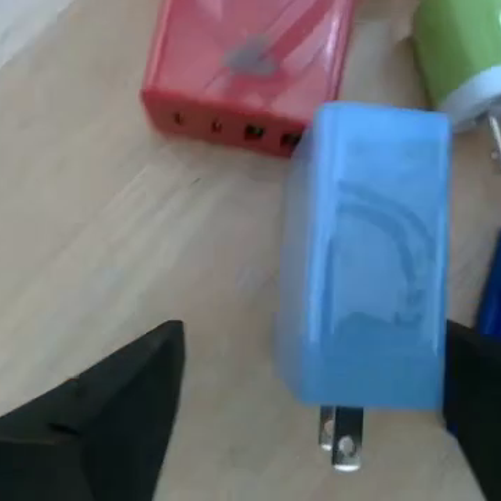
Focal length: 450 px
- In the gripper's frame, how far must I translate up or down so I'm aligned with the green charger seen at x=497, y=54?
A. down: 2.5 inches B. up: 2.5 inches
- B.
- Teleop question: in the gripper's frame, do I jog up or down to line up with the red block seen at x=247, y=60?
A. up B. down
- A.
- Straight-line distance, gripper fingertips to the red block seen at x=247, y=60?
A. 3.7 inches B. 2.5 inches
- B.
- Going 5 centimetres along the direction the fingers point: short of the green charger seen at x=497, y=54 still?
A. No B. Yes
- A.
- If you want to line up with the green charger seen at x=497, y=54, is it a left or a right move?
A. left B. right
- B.
